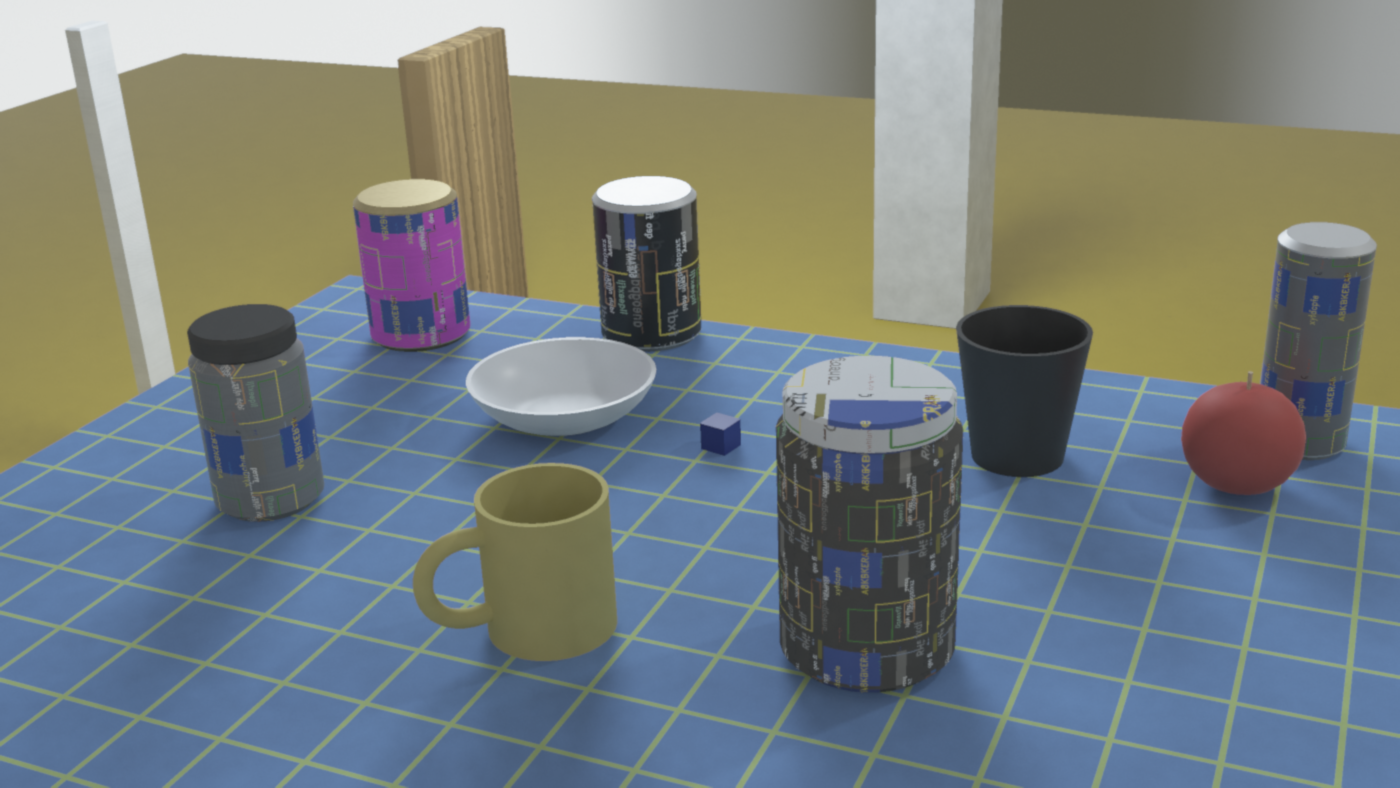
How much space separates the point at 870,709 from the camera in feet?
2.392

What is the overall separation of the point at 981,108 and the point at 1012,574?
2694 mm

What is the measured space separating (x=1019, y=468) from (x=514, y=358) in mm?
349

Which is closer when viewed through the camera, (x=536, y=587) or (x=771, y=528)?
(x=536, y=587)

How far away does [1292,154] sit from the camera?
4656mm

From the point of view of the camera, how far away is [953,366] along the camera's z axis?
42.64 inches

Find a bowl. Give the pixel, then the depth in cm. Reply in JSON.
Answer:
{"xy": [561, 384], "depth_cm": 106.4}

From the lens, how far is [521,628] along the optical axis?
76.9cm

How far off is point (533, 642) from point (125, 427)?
41.6 centimetres

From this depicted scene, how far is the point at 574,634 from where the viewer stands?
77.2 cm

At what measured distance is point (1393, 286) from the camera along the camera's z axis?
3.661 meters

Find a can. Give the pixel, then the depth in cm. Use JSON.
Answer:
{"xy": [1319, 327], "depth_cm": 89.9}

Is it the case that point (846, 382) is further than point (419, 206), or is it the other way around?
point (419, 206)

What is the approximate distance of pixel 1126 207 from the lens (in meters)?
4.262

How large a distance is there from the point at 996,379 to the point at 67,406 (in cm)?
284.5

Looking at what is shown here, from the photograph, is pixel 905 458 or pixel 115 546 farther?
pixel 115 546

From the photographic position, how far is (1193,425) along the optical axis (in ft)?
2.918

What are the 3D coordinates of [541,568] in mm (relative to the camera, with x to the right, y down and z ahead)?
(-76, 84, 753)

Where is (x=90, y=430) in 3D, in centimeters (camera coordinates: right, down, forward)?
(-40.4, 2.4, 104.0)
